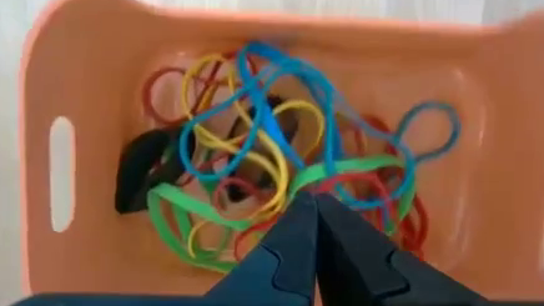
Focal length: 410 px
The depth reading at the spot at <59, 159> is twenty-three centimetres.
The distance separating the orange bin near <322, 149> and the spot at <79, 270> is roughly twelve centimetres.
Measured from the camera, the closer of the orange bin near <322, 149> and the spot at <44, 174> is the spot at <44, 174>.
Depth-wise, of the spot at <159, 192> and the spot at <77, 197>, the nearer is the spot at <77, 197>.
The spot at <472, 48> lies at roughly seventeen centimetres from the camera.
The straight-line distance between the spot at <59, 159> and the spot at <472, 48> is twenty-two centimetres.
